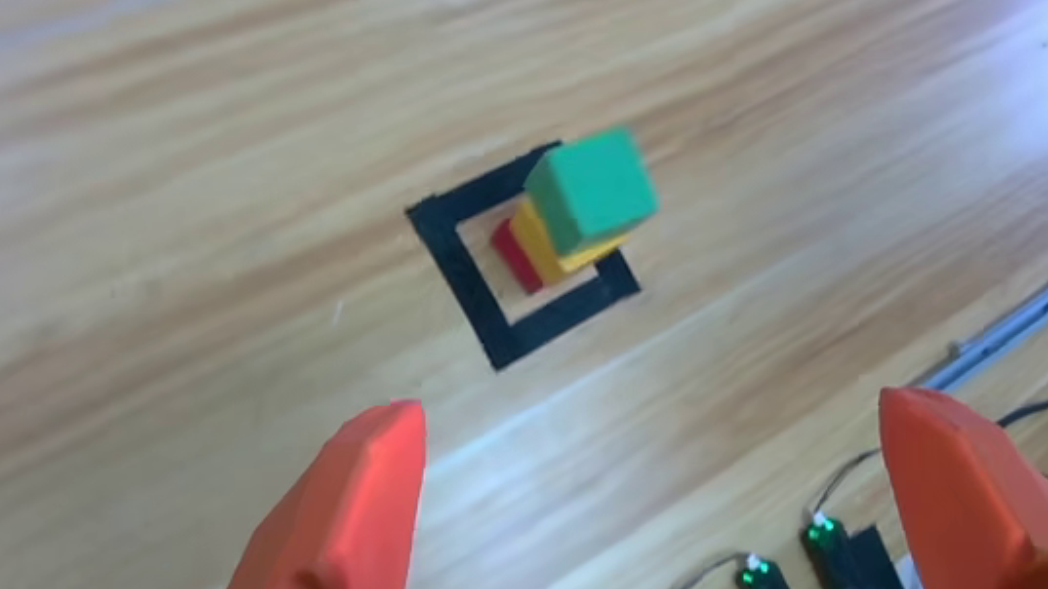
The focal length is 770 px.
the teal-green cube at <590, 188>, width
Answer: 5.0 cm
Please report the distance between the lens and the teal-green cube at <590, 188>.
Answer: 32.8 cm
